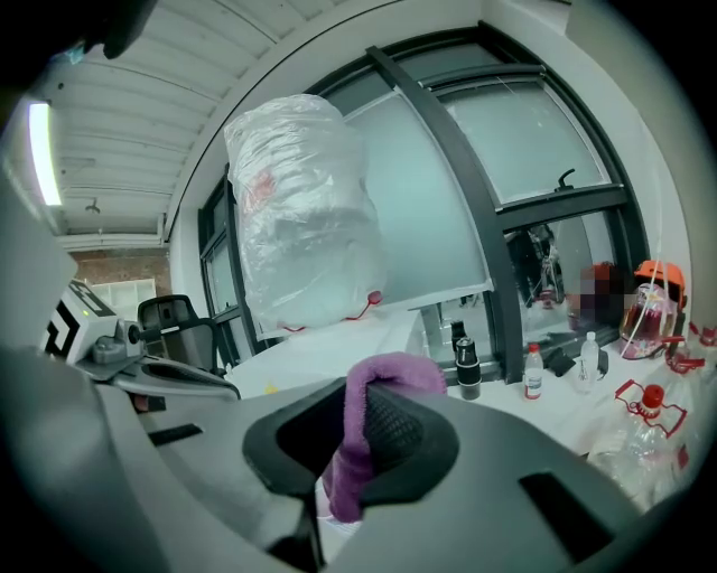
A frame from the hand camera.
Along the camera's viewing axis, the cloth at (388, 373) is 4 inches out.
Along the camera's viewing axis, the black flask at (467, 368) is 21 inches out.
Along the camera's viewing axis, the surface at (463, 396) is 22 inches out.
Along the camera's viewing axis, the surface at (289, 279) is 8 inches out.
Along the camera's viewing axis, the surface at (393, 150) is 27 inches out.
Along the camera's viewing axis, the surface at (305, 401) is 3 inches out.
